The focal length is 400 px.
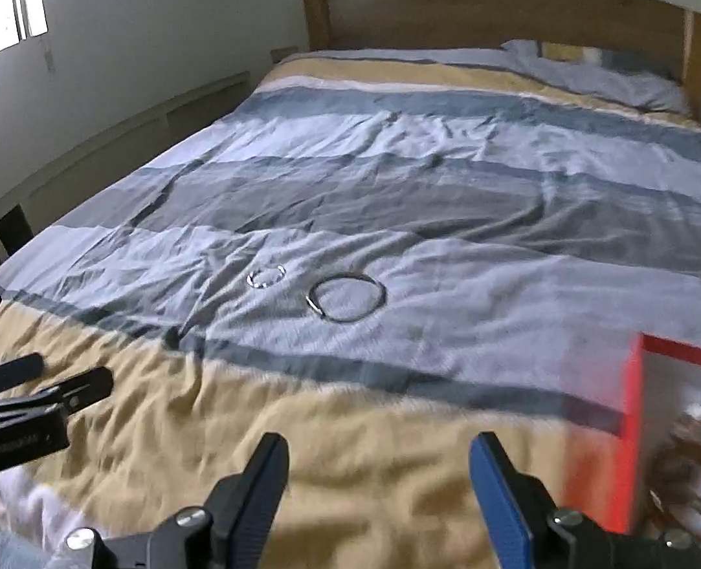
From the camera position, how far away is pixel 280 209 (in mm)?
527

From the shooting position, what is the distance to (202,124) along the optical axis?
179.0cm

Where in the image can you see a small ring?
(266, 275)

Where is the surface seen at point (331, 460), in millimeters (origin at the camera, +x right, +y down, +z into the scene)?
(-13, 107, 226)

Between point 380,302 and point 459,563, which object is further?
point 380,302

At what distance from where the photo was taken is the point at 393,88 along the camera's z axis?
1.18m

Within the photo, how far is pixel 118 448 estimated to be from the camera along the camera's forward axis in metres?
0.25

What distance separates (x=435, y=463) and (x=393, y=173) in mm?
450

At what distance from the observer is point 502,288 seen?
1.118ft

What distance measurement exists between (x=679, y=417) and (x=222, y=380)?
35.2 centimetres

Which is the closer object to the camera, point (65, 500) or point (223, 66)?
point (65, 500)

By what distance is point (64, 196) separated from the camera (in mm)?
1183

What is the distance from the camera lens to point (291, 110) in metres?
1.09

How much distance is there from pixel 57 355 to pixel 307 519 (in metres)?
0.36

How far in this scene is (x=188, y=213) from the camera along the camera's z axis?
0.57 m

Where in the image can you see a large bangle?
(345, 291)

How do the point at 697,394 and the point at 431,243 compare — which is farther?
the point at 431,243

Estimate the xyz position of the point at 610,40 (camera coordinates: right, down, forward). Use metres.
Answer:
(1.034, -1.077, 1.164)

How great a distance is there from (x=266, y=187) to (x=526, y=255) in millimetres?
397
